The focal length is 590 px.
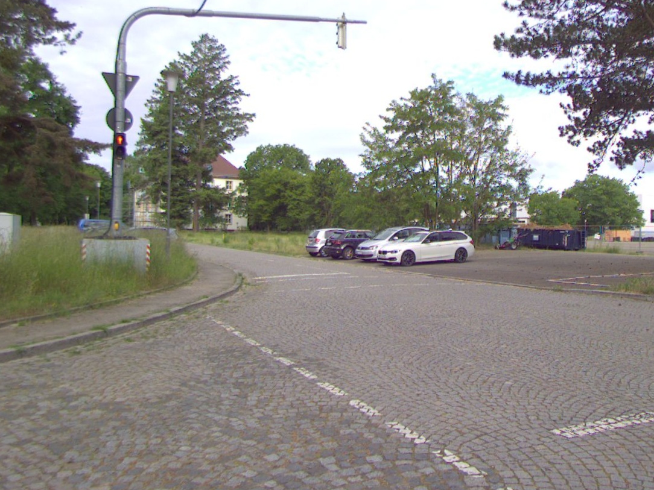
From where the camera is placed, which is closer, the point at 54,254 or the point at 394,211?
the point at 54,254

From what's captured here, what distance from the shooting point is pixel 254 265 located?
71.3ft

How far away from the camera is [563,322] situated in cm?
896

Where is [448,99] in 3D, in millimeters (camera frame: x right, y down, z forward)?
(7198, -8228, 34174)

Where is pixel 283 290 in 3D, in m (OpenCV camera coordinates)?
(-0.96, 0.97, 13.60)

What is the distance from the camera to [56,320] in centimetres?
925

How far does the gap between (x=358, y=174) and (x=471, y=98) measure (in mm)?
8182

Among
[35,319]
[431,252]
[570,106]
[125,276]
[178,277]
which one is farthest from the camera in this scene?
[431,252]

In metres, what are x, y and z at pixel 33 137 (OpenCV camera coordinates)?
(-11.68, -4.19, 24.97)

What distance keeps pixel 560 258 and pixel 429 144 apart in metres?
11.9

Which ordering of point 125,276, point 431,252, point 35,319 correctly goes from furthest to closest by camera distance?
point 431,252
point 125,276
point 35,319

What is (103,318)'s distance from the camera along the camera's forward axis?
9.47m

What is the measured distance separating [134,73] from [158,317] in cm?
698

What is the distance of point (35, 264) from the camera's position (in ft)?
34.6

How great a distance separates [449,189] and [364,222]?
7378mm

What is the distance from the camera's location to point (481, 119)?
37149mm

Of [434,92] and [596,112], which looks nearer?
[596,112]

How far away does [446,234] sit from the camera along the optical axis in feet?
85.0

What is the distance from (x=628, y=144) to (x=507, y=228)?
2065 centimetres

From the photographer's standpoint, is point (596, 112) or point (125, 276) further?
point (596, 112)

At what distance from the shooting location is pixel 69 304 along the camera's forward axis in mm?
10540

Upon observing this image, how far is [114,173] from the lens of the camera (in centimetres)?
1440

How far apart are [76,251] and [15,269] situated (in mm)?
2015
